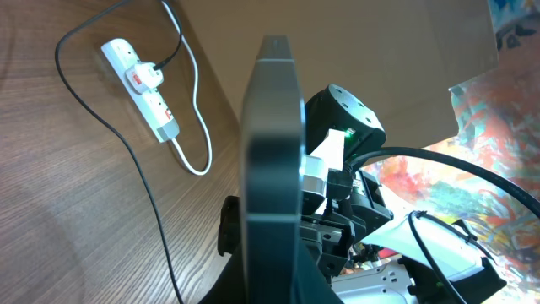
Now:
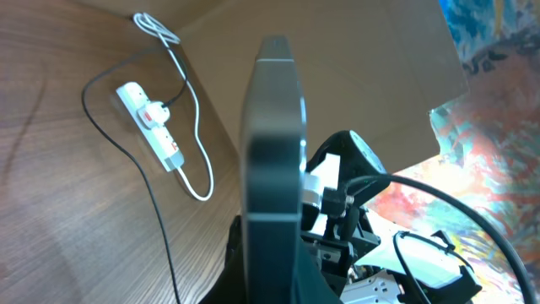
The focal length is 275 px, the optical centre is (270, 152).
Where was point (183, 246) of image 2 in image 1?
[176, 223]
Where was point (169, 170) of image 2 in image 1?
[162, 140]
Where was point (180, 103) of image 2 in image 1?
[177, 67]
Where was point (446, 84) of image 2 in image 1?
[474, 58]
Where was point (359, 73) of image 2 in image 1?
[376, 42]
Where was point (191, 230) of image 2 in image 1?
[185, 206]
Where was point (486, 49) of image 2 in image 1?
[513, 23]
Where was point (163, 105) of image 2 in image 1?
[155, 67]
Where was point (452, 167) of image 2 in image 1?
[461, 149]
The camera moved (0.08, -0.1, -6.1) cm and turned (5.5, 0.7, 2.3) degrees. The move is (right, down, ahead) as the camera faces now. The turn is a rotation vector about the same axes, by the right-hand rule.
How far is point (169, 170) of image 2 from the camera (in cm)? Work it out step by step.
In image 1: (162, 140)
Lens distortion: small
With the camera's turn undone = (162, 140) rotated by (-5.5, -0.7, -2.3) degrees = (158, 171)
Parallax in x = 158 - 169 = -11 px
Pixels from centre = 158 - 270 = -112 px
Depth = (focal length · move right - pixels from centre · move ahead) / parallax = (275 · 0.08 - (-112) · (-6.1)) / (-11) = (22 - 683.2) / (-11) = -661.2 / (-11) = 60.1 cm
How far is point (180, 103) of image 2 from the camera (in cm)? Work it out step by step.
In image 1: (177, 67)
Lens distortion: small
With the camera's turn undone = (177, 67) rotated by (-5.5, -0.7, -2.3) degrees = (173, 99)
Parallax in x = 173 - 180 = -7 px, too small to triangulate
Estimated depth ≈ 77.7 cm
